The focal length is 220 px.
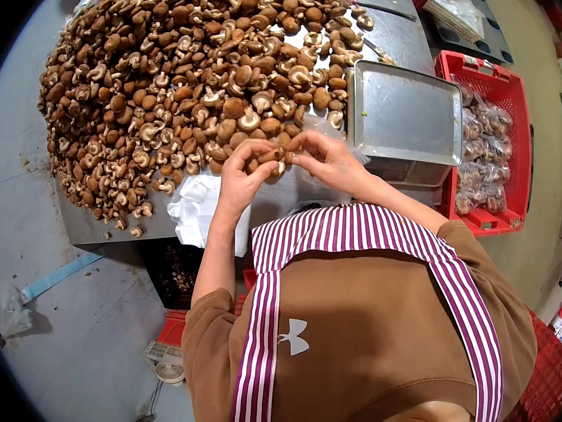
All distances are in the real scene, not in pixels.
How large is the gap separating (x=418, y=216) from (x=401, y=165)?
0.795 ft

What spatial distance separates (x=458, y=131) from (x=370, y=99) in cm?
27.5

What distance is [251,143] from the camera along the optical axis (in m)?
0.334

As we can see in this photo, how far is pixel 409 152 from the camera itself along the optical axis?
44.3cm

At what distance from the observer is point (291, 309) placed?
21.1 centimetres

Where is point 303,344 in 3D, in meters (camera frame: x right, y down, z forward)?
(0.018, 0.126, 0.175)

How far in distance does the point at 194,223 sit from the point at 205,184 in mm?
121

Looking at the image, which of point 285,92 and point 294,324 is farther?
point 285,92

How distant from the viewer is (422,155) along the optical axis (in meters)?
0.440

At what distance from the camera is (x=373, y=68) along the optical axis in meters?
0.396

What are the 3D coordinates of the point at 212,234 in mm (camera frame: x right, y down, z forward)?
(-116, 40, 350)

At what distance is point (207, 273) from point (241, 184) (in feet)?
0.541

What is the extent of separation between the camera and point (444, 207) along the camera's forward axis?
57.3cm

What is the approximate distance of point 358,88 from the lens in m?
0.411

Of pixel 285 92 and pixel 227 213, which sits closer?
pixel 227 213

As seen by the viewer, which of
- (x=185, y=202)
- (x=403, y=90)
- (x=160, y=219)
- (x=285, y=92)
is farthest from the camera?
(x=160, y=219)

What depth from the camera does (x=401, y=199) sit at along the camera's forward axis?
314 millimetres

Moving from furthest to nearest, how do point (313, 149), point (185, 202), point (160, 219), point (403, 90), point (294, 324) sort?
point (160, 219), point (185, 202), point (403, 90), point (313, 149), point (294, 324)

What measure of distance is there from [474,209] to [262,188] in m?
0.762

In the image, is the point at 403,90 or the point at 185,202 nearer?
the point at 403,90

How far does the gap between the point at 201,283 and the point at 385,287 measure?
303mm

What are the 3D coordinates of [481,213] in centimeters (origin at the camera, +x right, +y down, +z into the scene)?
(76.4, 1.1, 55.8)

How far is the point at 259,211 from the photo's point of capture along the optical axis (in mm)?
634
